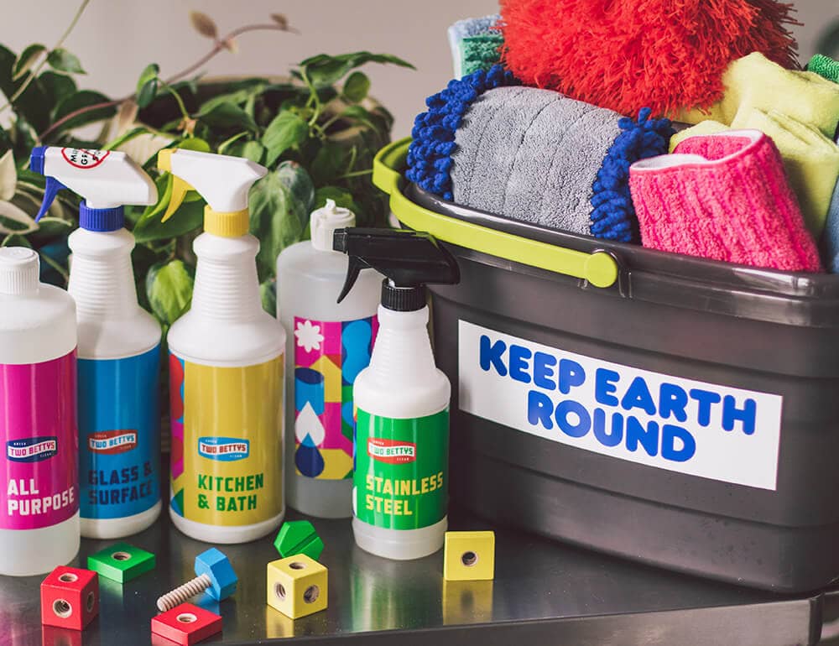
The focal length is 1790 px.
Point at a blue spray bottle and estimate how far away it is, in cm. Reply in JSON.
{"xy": [111, 341], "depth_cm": 128.9}
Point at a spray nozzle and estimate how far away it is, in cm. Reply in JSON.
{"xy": [398, 263], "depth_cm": 126.8}
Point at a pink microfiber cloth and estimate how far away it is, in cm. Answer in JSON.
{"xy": [723, 202], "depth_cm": 117.5}
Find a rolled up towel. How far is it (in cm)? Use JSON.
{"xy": [533, 154], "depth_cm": 126.6}
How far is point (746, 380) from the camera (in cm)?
120.0
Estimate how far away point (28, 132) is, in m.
1.636
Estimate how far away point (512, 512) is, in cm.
135.2
